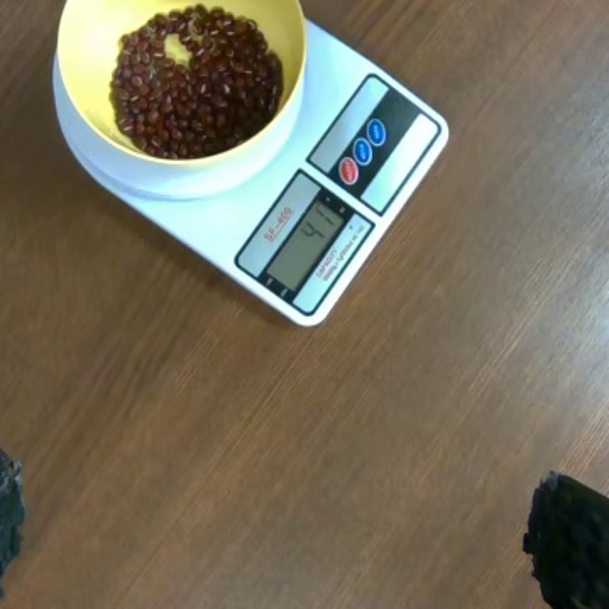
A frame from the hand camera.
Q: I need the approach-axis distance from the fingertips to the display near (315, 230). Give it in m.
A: Looks like 0.236 meters.
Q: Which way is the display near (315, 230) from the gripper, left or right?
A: The answer is right.
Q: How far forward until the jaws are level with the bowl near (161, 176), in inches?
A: The bowl near (161, 176) is 8.3 inches ahead.
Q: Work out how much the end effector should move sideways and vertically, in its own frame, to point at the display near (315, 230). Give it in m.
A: You'd move 0.018 meters to the right and 0.030 meters down.
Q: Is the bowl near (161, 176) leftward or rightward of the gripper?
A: Should be left.
